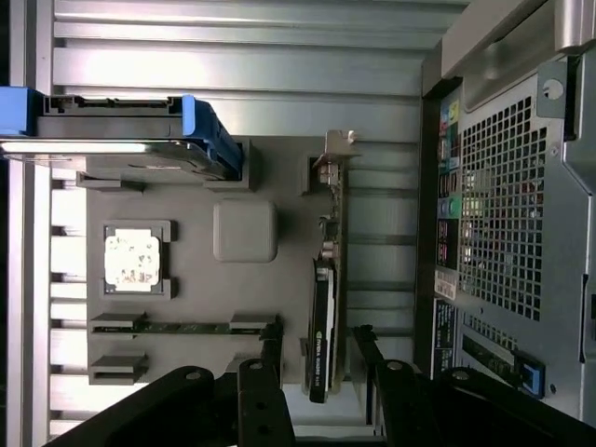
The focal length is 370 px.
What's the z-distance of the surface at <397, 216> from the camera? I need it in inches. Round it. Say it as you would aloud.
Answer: Twelve inches.
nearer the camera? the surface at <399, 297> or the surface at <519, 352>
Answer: The surface at <519, 352>.
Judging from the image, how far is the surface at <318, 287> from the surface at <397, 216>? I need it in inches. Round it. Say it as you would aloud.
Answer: Five inches.
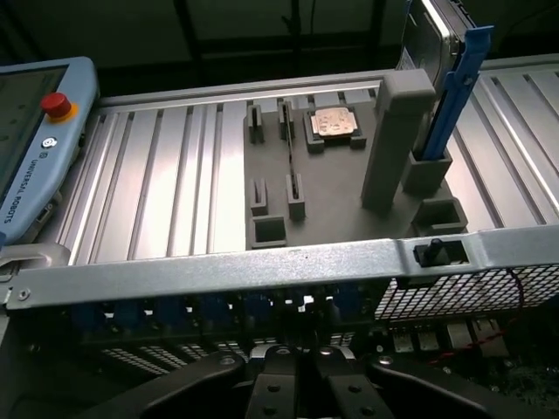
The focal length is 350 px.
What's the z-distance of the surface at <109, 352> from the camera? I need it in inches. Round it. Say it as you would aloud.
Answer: Seven inches.
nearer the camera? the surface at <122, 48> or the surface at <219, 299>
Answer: The surface at <219, 299>.
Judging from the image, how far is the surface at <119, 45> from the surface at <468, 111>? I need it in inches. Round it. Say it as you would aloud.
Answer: Sixty-one inches.
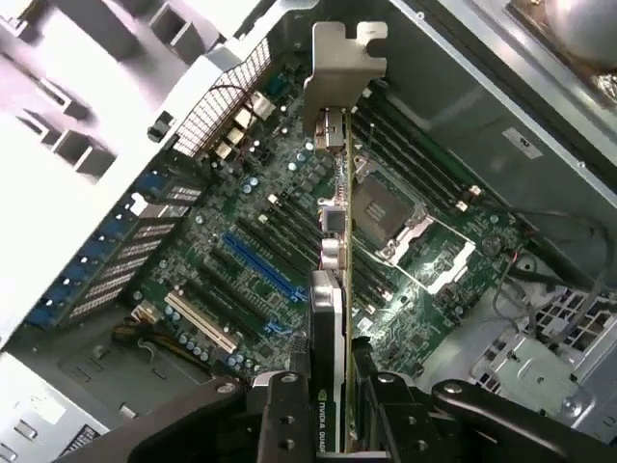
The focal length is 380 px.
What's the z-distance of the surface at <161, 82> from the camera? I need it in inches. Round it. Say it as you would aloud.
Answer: Fifteen inches.
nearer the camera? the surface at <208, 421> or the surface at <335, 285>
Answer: The surface at <208, 421>.
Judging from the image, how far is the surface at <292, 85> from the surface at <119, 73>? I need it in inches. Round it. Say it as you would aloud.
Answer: Seven inches.
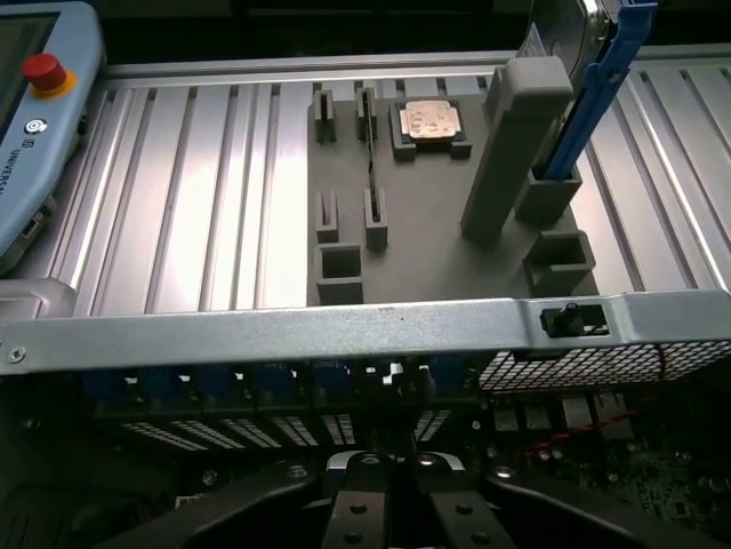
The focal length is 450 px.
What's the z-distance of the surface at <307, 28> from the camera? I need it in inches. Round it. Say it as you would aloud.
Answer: Fifty-four inches.
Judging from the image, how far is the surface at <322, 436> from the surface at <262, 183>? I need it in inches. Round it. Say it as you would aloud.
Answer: Nine inches.
